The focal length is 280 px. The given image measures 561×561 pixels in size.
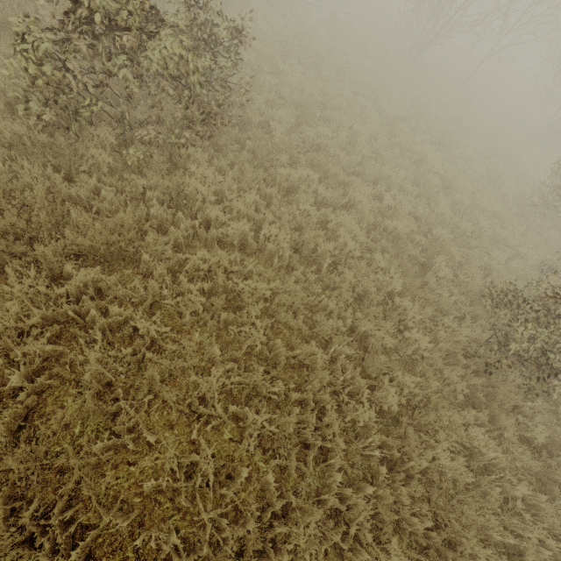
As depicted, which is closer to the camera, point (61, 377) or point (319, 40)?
point (61, 377)

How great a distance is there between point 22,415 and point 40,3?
206 inches

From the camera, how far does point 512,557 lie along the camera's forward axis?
3.95 meters

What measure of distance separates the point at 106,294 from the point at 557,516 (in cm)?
740

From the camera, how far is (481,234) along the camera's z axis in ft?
27.0

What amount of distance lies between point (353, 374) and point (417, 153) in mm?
8994

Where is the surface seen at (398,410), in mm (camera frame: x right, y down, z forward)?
(1850, 2043, 4402)

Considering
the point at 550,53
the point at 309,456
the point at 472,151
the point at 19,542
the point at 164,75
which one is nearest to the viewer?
the point at 19,542

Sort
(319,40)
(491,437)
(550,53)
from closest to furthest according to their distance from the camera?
(491,437), (319,40), (550,53)

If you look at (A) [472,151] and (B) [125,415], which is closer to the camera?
(B) [125,415]

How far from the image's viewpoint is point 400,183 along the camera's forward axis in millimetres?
8203

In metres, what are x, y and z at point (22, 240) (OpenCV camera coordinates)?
(-3.38, -0.52, 3.68)

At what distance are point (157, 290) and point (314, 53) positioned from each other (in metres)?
11.9

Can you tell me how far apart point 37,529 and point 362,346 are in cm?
451

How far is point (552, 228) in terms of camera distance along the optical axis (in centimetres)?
1087

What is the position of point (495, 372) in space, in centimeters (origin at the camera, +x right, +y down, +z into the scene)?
(418, 178, 545)

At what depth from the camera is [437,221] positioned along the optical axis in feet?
24.4

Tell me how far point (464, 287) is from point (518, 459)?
3.54 m

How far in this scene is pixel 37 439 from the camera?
2896mm

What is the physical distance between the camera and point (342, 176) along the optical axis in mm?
6770

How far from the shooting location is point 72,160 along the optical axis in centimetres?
448

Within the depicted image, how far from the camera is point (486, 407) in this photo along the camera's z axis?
5004mm

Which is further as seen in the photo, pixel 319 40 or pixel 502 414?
pixel 319 40
